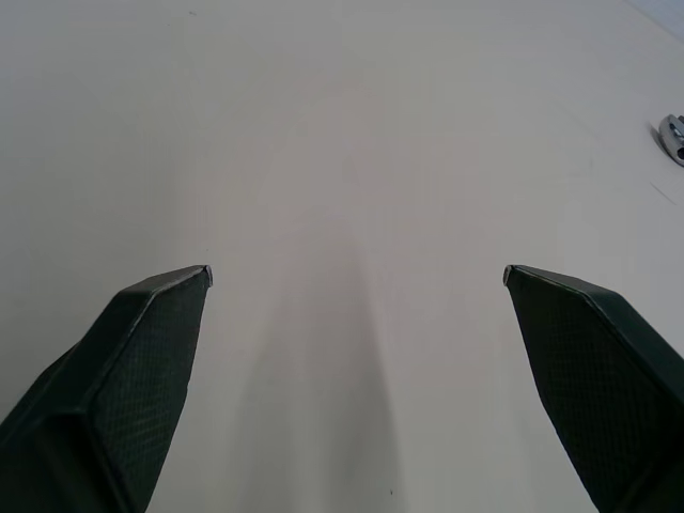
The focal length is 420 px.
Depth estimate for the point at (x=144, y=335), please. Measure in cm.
6.6
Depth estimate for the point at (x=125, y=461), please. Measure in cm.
6.0
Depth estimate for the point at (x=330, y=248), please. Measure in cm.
16.6
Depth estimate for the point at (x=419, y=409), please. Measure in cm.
13.7
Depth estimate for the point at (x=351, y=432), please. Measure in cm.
12.8
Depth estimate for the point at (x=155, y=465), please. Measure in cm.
6.8
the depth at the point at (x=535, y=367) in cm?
8.5
